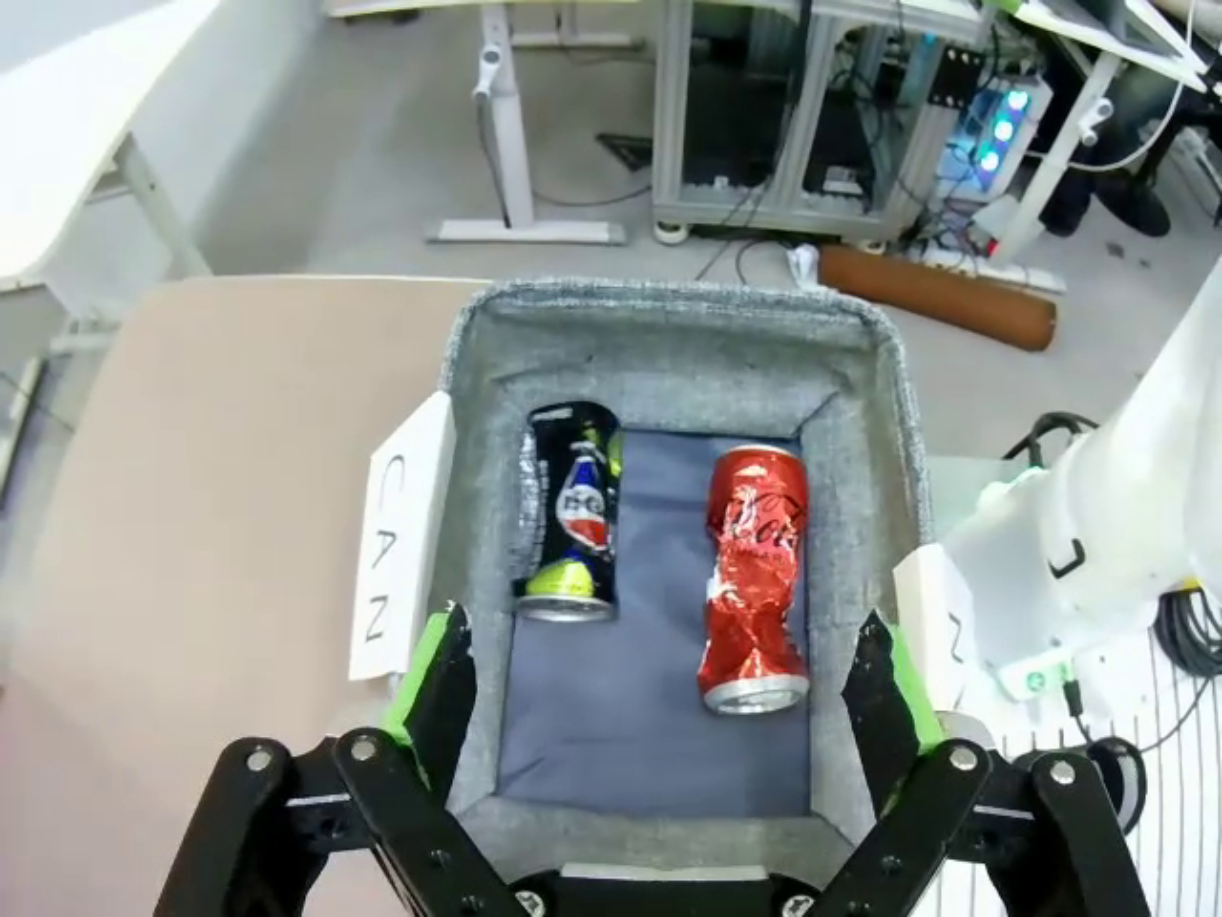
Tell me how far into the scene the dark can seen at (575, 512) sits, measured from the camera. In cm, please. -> 35 cm
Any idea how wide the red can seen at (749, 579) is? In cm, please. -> 4 cm
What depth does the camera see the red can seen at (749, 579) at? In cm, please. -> 33 cm
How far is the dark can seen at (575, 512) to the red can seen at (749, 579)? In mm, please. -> 93 mm
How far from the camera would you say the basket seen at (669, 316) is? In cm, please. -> 36 cm
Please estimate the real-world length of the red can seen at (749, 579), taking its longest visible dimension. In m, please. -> 0.14 m
